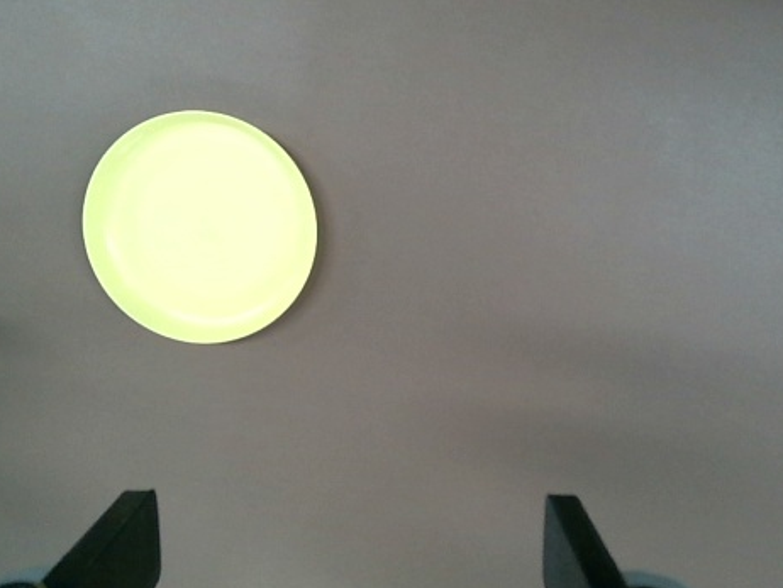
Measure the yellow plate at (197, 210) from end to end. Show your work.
Physical size ≈ 18.3 cm
Edges: (83, 227), (316, 227)
Size in the image = 316 - 83 = 233 px
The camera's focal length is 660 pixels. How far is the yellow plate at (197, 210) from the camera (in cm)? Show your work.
Distance = focal length * physical size / size in the image = 660 * 18.3 / 233 = 51.8 cm
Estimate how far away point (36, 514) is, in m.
0.564
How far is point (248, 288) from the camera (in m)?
0.532
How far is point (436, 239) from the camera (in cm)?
53.0
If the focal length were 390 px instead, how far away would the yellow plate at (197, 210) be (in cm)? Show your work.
Distance = focal length * physical size / size in the image = 390 * 18.3 / 233 = 30.6 cm
